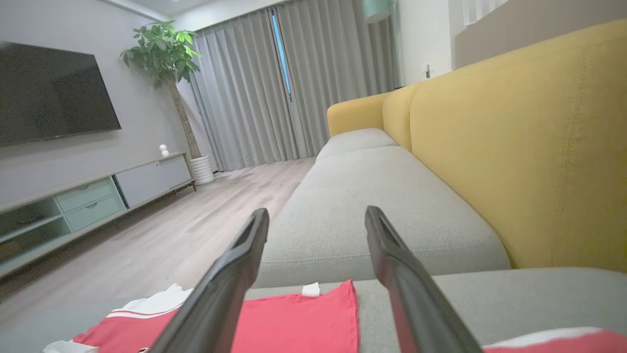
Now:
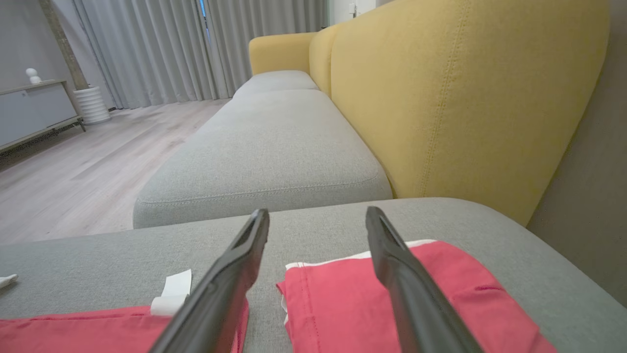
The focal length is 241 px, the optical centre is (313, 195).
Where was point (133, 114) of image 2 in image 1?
[231, 175]
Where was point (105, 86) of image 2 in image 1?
[212, 154]
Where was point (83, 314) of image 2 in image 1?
out of view
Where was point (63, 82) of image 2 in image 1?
[184, 154]
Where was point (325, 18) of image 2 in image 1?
[396, 79]
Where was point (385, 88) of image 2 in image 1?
[486, 147]
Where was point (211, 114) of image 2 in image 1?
[298, 175]
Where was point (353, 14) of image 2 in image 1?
[427, 73]
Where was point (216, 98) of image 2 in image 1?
[297, 158]
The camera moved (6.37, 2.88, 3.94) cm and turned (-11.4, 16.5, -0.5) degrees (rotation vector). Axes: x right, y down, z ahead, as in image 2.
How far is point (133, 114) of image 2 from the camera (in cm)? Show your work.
In image 1: (231, 175)
Lens distortion: small
With the camera's turn undone = (231, 175) rotated by (11.4, -16.5, 0.5) degrees = (137, 116)
Parallax in x = 137 − 133 = 4 px, too small to triangulate
Depth by eye ≈ 286.5 cm
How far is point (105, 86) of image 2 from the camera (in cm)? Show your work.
In image 1: (212, 154)
Lens distortion: too large to triangulate
Depth by eye ≈ 306.4 cm
